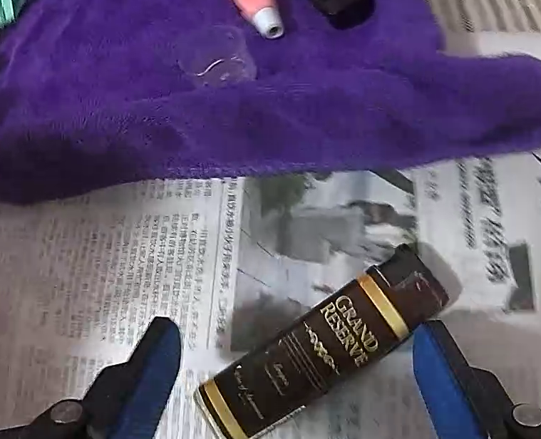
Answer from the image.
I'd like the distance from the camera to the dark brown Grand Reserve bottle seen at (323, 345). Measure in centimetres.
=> about 12 cm
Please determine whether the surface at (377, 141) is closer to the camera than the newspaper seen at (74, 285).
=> yes
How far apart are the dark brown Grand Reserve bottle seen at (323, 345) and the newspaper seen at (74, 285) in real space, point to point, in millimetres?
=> about 102 mm
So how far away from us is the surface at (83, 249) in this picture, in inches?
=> about 7 in
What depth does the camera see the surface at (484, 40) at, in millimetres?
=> about 155 mm
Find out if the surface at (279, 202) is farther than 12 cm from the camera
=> yes
